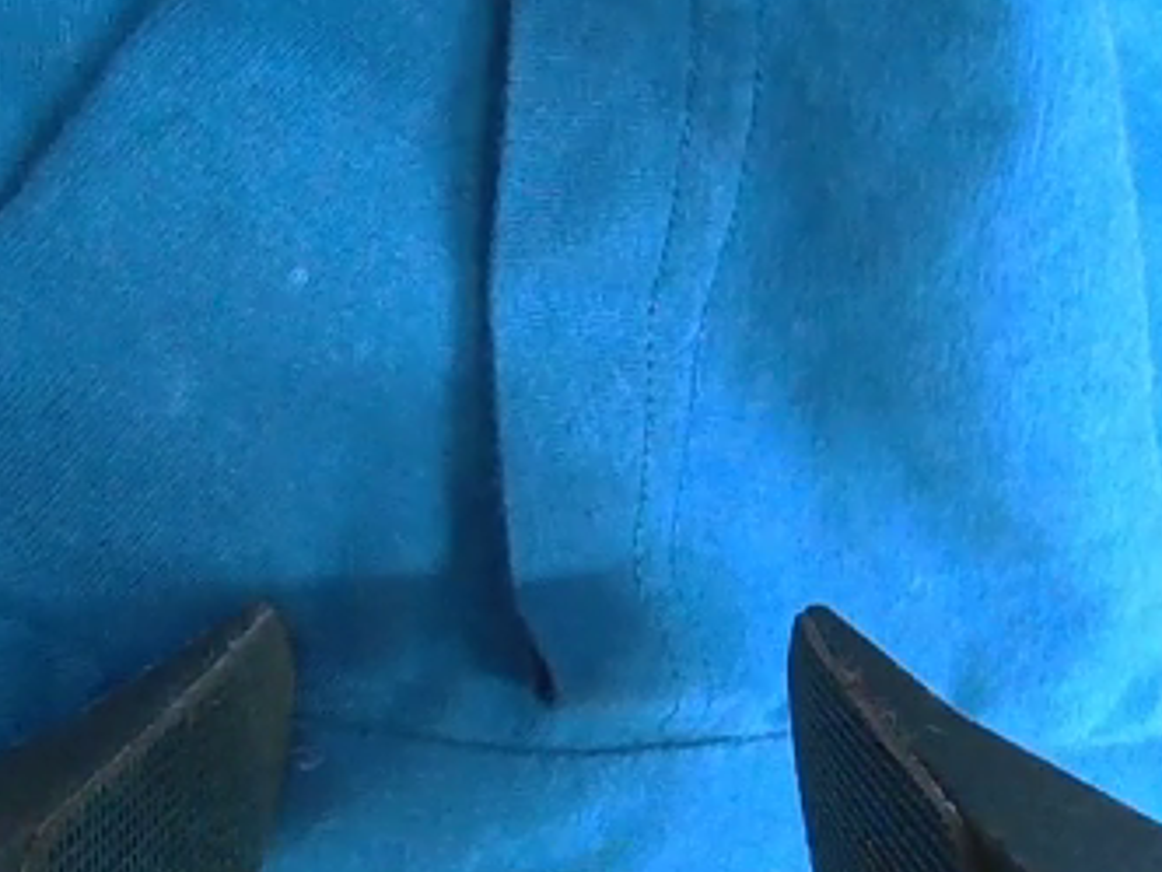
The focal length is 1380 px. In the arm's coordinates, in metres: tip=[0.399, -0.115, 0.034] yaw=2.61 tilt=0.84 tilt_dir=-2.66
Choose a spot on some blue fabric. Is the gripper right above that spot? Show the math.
Blue fabric: at (551, 148)
Where the gripper would land: (485, 612)
Gap right in the image ≈ 0.005 m
Gap up in the image ≈ 0.052 m
Image right, in the arm's axes = (cos(yaw), sin(yaw)) = (cos(2.61), sin(2.61)) = (-0.862, 0.507)
Image up, in the arm's axes = (-sin(yaw), cos(yaw)) = (-0.507, -0.862)
Move = gap right · image right + gap up · image up = 0.005 · (-0.862, 0.507) + 0.052 · (-0.507, -0.862) = (-0.031, -0.042) m
New position = tip + move = (0.399, -0.115) + (-0.031, -0.042) = (0.368, -0.157) m
Length of the move = √((-0.031)² + (-0.042)²) = 0.052 m
Lined up (within 0.02 m)? 0.052 ≥ 0.02, so no
